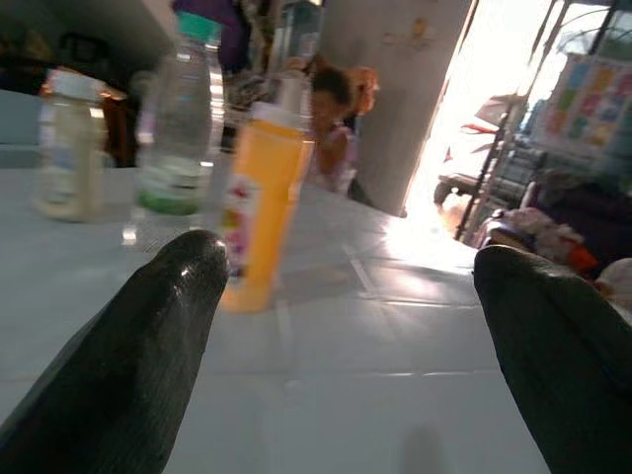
**Where along the depth axis is the spot at pixel (160, 155), counting from the camera? I need it in centimeters.**
32.5cm

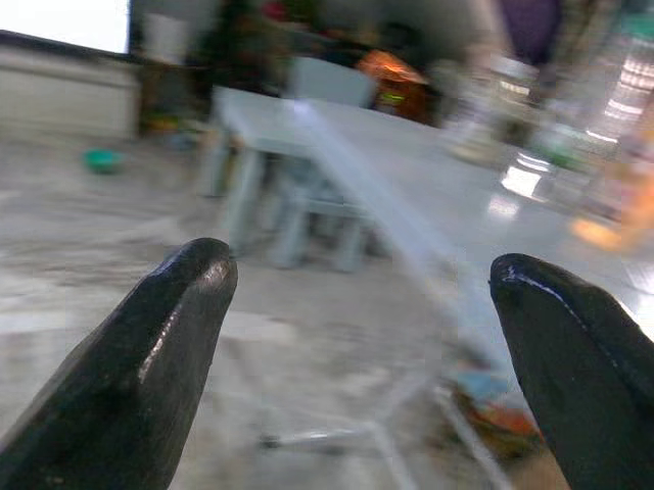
**Where along the depth axis is the spot at pixel (615, 188), counting from the camera? I need it in centimeters.**
44.4cm

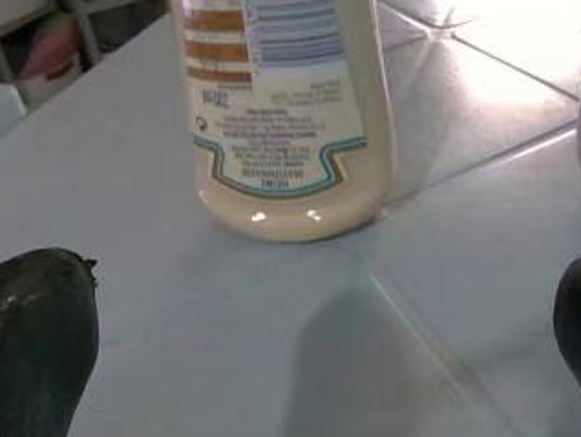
**Where along the depth axis is the spot at pixel (128, 383), counting from the camera? I need it in centimeters.**
18.6cm

